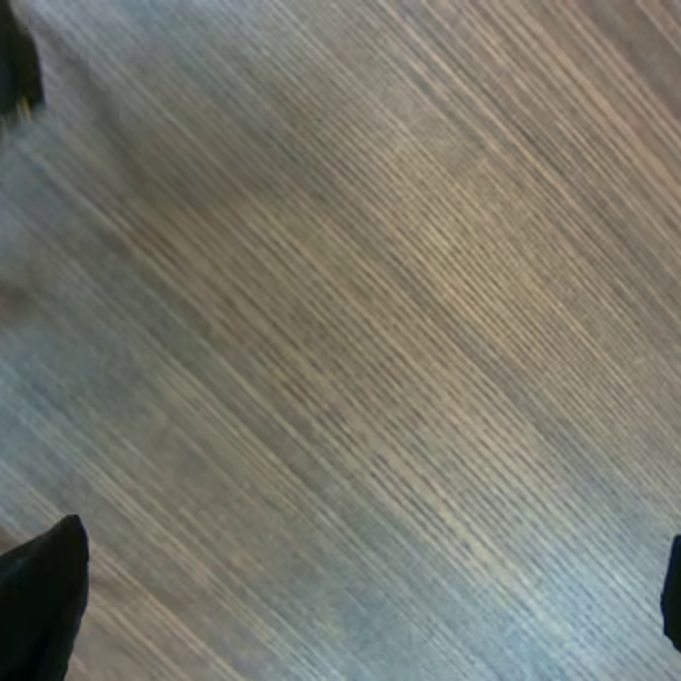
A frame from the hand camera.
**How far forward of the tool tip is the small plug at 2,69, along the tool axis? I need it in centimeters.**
12.8 cm

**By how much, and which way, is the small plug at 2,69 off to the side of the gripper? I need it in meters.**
left by 0.116 m

